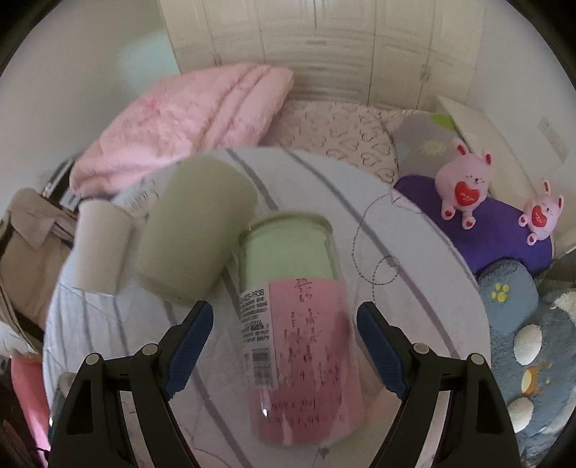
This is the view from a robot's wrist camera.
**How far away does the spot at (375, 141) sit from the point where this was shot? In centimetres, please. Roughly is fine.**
87 cm.

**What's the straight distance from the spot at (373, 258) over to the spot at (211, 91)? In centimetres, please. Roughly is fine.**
99 cm.

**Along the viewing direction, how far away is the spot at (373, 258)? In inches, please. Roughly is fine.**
7 in.

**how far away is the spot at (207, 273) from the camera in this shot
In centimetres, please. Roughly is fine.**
15 cm.

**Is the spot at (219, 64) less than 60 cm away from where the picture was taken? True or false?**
False.

